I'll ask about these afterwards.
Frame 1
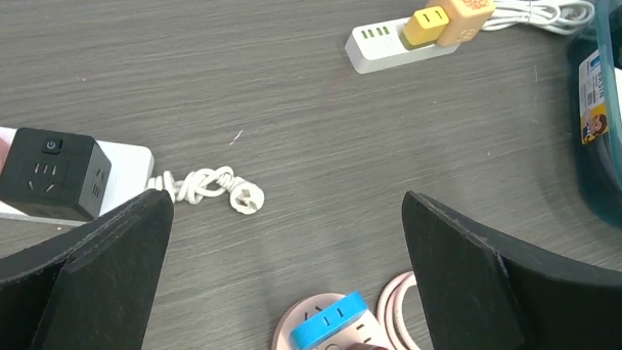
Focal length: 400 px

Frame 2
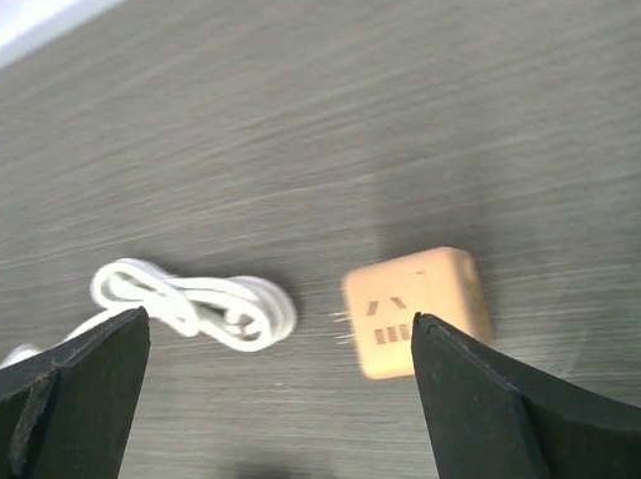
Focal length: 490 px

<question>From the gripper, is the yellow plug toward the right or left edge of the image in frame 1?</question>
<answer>Right</answer>
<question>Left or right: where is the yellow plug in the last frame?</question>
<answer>Right</answer>
